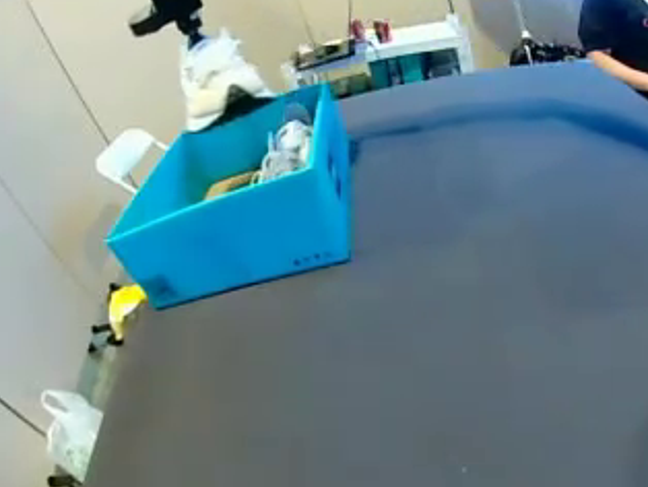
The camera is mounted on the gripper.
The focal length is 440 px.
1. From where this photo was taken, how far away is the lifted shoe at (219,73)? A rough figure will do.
about 55 cm
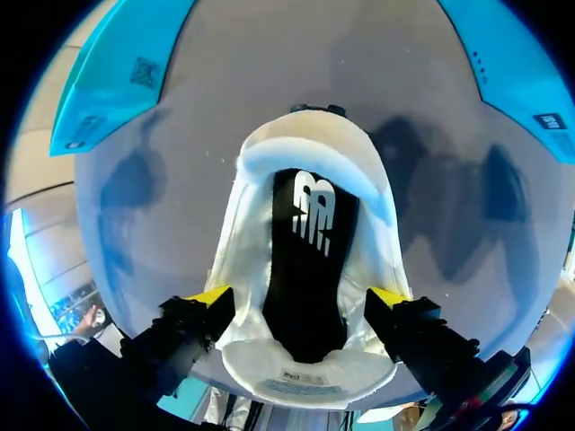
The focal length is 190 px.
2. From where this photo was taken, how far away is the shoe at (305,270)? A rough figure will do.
about 14 cm
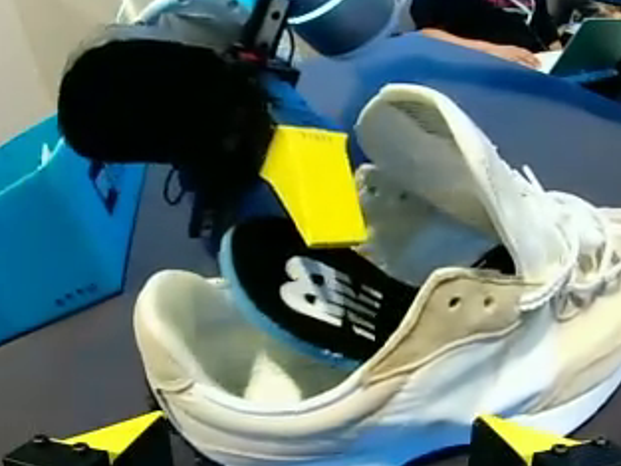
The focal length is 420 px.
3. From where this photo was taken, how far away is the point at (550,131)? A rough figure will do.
about 41 cm
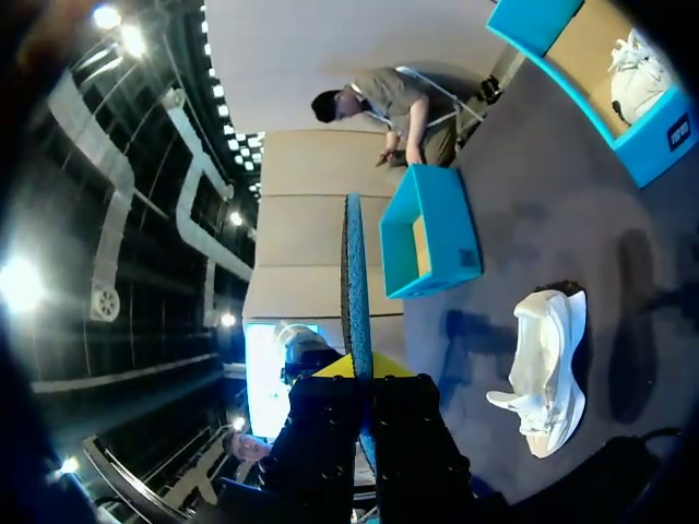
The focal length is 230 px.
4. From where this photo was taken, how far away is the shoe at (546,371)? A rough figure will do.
about 21 cm
